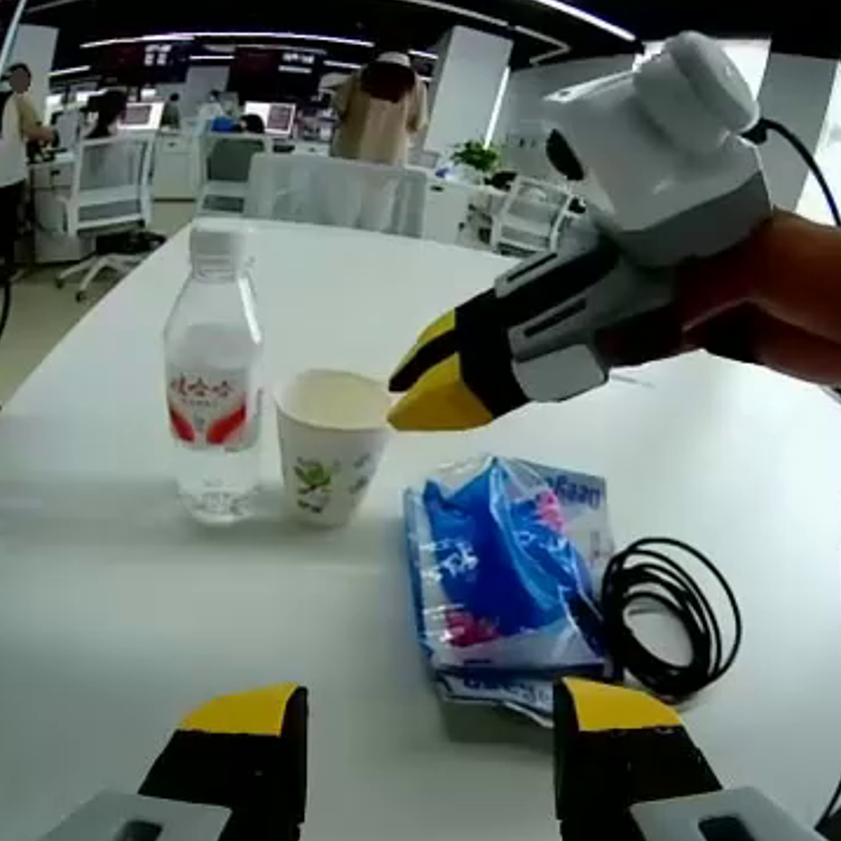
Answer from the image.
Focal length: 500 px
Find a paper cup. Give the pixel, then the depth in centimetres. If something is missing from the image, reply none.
x=331, y=441, 26cm
